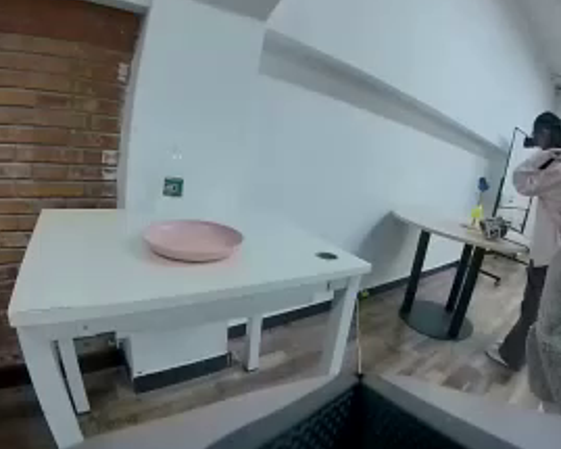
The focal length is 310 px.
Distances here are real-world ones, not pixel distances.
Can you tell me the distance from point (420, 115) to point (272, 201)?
135.1 centimetres

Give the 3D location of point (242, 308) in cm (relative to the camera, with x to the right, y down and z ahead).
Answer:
(-8.2, 17.4, 65.9)

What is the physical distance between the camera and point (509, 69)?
2.505 m

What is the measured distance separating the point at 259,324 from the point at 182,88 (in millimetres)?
992

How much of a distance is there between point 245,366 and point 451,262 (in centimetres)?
267.7

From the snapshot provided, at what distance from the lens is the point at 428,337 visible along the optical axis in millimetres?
1810

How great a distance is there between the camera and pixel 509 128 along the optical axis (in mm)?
2849

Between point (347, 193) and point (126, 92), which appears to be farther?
point (347, 193)

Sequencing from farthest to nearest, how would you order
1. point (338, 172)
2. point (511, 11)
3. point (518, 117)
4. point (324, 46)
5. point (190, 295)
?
1. point (518, 117)
2. point (511, 11)
3. point (338, 172)
4. point (324, 46)
5. point (190, 295)

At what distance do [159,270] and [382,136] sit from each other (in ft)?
5.540

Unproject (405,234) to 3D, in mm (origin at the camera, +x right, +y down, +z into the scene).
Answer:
(1002, 85, 2389)

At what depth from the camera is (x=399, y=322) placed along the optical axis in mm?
1957

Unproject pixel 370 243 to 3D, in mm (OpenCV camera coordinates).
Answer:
(627, 134, 2144)

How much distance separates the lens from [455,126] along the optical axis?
2.252 meters

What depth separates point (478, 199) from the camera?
310.0cm

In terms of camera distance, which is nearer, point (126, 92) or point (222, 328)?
point (126, 92)

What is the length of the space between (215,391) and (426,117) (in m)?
2.222

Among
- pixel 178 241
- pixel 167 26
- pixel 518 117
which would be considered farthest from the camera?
pixel 518 117

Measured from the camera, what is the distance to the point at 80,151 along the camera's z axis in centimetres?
106.6

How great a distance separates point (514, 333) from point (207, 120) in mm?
1968

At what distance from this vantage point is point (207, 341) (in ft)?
4.437

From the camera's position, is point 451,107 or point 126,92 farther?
point 451,107

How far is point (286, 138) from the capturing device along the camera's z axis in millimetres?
1528
